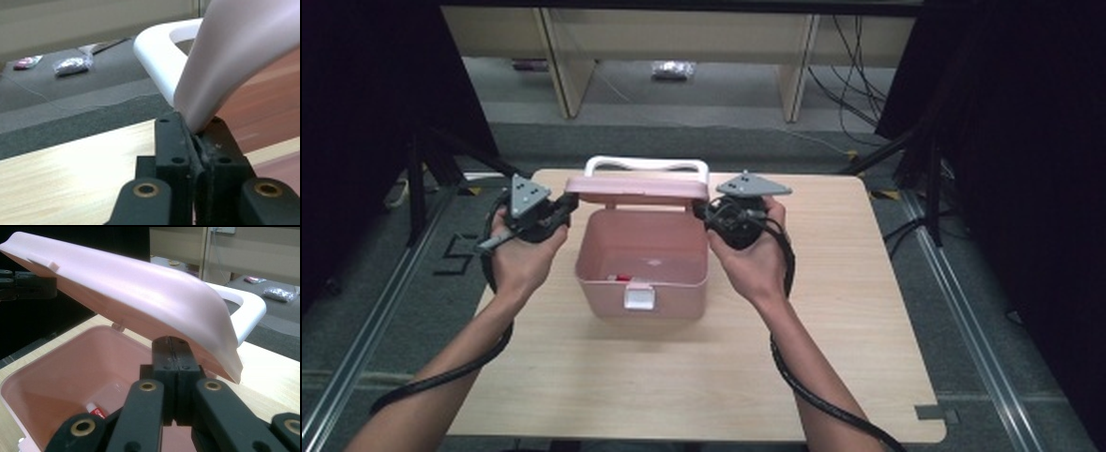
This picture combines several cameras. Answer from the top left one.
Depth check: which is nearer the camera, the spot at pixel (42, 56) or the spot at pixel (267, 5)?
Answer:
spot at pixel (267, 5)
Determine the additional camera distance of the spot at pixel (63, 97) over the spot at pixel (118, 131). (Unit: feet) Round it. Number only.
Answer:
4
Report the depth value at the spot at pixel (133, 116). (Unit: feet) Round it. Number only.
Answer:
5
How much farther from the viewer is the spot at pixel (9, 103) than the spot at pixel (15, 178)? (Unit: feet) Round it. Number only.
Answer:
5
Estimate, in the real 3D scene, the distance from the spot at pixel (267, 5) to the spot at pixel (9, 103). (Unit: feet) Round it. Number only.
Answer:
6
